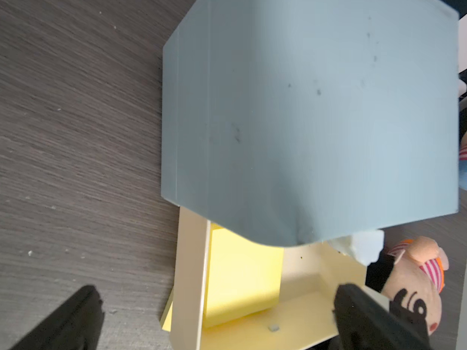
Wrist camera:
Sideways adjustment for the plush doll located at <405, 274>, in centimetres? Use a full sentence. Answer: To be in line with the plush doll located at <405, 274>, the fingertips should slide 23.5 centimetres right.
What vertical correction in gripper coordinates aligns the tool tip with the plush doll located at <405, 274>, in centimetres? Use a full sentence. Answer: The up/down offset of the plush doll located at <405, 274> from the tool axis, in the gripper's own frame, is 17.0 centimetres down.
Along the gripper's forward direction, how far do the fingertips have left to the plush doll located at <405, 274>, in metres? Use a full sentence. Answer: The plush doll located at <405, 274> lies ahead of the gripper tips, along the gripper axis, by 0.151 metres.
